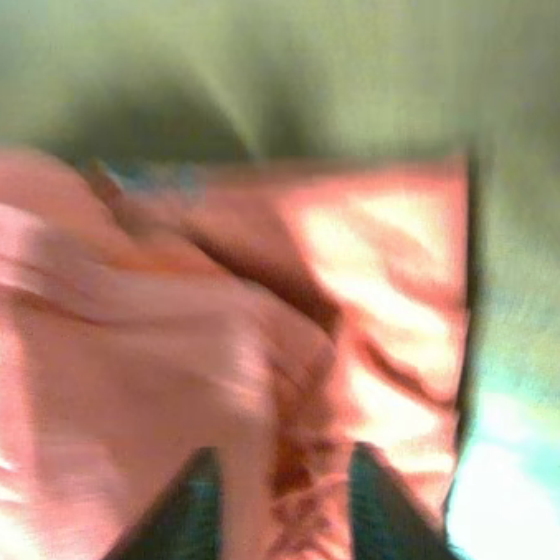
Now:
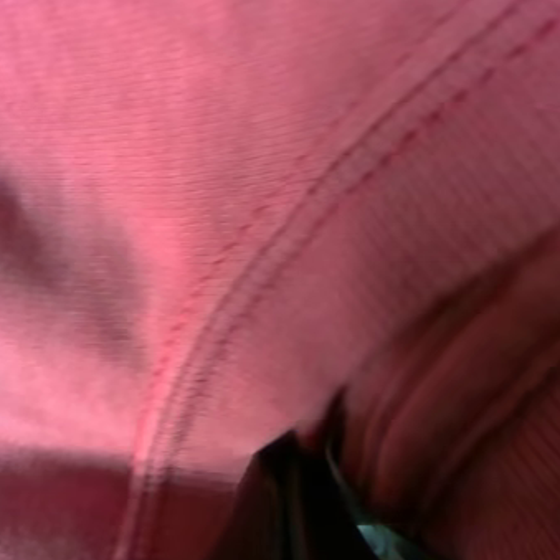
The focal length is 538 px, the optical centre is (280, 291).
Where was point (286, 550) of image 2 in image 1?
on the gripper
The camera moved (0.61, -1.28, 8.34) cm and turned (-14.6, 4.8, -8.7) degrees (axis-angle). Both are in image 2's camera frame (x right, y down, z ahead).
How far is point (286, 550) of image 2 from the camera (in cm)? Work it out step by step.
In image 1: it moves with the camera, so can't triangulate
Estimated depth ≈ 6.7 cm
